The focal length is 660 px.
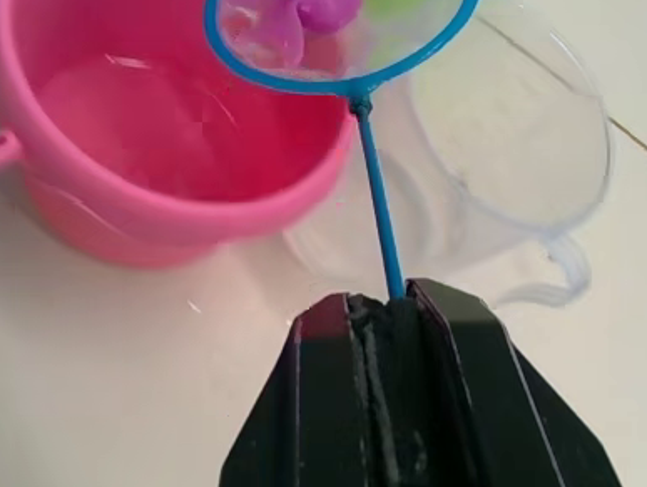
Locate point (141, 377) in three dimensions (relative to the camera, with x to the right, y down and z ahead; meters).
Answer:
(-0.067, 0.049, 0.239)

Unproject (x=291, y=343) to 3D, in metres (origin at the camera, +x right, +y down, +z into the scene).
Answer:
(-0.004, 0.011, 0.073)

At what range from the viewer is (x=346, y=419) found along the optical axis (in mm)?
62

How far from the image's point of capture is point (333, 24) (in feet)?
0.60

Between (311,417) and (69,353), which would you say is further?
(69,353)

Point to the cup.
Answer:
[514,148]

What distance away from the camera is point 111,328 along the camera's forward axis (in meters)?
0.24

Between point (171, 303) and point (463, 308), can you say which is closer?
point (463, 308)

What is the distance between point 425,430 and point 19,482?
19.2 cm

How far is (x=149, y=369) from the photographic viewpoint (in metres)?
0.24

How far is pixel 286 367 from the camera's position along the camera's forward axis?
7.1cm

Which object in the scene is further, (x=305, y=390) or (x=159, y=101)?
(x=159, y=101)

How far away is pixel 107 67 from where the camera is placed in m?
0.26

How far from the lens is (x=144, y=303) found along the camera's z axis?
9.76 inches

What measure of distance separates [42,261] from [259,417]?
19.6 centimetres

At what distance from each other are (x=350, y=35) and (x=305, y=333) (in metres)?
0.13

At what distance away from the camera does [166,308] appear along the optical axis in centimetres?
25.0

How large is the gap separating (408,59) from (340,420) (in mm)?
128
